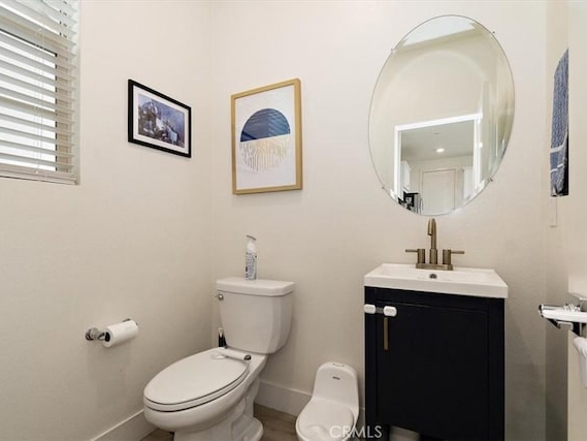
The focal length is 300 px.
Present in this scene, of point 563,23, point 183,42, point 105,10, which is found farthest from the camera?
point 183,42

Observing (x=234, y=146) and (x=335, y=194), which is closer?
(x=335, y=194)

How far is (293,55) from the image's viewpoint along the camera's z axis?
5.78 ft

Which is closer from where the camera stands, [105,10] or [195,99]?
[105,10]

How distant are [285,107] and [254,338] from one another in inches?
51.9

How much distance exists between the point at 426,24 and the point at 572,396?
1567 mm

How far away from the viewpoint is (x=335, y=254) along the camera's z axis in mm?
1643

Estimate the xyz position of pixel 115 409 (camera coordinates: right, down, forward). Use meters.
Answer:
(-0.85, 0.90, 1.42)

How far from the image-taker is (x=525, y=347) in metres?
1.28

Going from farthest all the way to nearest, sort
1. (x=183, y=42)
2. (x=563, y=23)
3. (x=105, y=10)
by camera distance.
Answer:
(x=183, y=42) → (x=105, y=10) → (x=563, y=23)

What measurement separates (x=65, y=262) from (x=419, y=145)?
1709mm

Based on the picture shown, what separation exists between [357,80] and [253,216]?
984 millimetres

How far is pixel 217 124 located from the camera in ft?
6.66

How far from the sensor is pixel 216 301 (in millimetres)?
2019

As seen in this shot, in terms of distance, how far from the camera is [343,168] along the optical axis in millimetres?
1628

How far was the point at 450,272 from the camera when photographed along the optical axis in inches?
50.9

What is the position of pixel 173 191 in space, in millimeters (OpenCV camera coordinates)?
(-709, -171, 1759)

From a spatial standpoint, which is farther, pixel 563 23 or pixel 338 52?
pixel 338 52

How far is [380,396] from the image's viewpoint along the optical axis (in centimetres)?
114

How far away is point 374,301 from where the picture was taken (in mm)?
1142

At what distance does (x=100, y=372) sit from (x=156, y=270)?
520 mm

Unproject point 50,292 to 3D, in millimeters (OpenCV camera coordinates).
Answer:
(-983, 291, 1197)

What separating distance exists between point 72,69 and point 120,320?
45.7 inches
